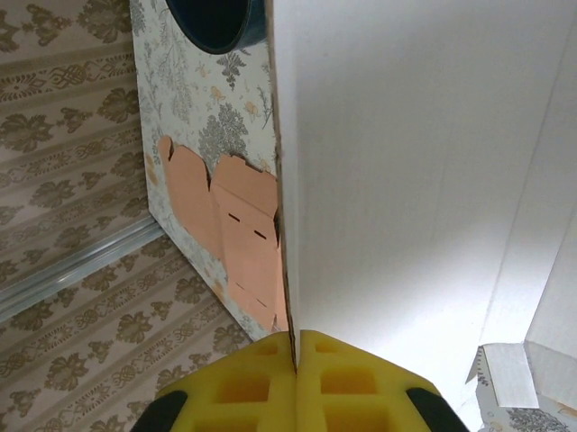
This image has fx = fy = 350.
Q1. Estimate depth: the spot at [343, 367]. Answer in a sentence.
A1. The camera is separated from the spot at [343, 367] by 2.8 in.

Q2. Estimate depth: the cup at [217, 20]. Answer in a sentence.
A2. The camera is separated from the cup at [217, 20] by 8.9 in.

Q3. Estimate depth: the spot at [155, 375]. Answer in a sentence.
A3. The camera is separated from the spot at [155, 375] by 27.2 in.

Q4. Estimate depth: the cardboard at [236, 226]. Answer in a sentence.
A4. The camera is separated from the cardboard at [236, 226] by 17.8 in.

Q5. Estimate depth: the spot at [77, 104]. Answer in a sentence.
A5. The camera is separated from the spot at [77, 104] by 19.6 in.

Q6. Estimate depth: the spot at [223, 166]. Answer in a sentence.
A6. The camera is separated from the spot at [223, 166] by 16.2 in.

